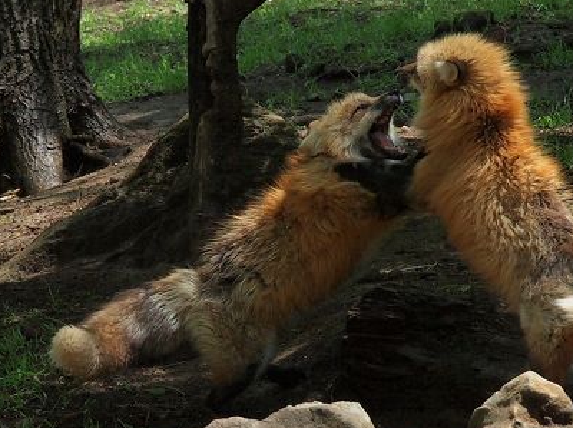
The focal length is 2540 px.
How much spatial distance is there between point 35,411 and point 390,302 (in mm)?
2083

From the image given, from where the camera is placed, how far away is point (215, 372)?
13.5 metres

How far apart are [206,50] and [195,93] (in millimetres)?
559

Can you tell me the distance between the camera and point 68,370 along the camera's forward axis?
13403 mm

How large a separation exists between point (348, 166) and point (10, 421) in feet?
7.61

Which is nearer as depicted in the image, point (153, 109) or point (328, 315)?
point (328, 315)

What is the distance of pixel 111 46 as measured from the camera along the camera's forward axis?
31812mm

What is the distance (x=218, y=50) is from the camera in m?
16.0

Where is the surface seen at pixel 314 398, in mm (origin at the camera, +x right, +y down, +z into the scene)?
(151, 998, 13725)

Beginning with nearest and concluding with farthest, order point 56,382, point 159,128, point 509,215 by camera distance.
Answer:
point 509,215 < point 56,382 < point 159,128

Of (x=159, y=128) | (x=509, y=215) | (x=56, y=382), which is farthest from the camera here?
(x=159, y=128)

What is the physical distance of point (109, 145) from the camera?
22.8m

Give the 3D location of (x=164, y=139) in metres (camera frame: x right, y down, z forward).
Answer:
(-0.87, -0.53, 18.12)

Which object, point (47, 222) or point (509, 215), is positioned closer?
point (509, 215)

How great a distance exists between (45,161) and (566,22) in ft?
19.5

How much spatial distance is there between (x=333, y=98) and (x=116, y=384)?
8.29 meters

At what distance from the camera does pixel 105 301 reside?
54.2 feet

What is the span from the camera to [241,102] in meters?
16.5

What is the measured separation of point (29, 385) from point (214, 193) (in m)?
2.37

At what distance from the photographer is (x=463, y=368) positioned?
13.0m

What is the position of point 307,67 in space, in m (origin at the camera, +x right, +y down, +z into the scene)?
(0.20, -1.42, 24.69)

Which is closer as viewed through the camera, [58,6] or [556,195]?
[556,195]

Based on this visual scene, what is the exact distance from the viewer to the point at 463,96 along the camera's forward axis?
13.0 metres
